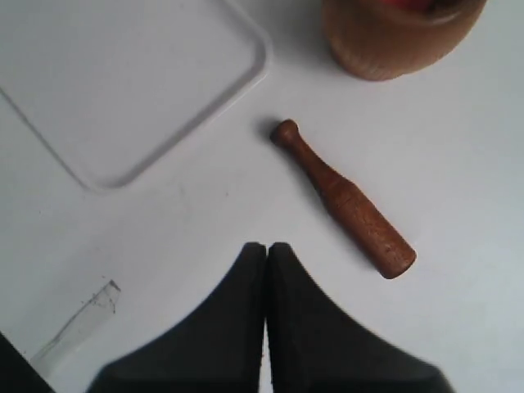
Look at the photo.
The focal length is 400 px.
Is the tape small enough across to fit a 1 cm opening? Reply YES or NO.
NO
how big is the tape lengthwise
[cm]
9.2 cm
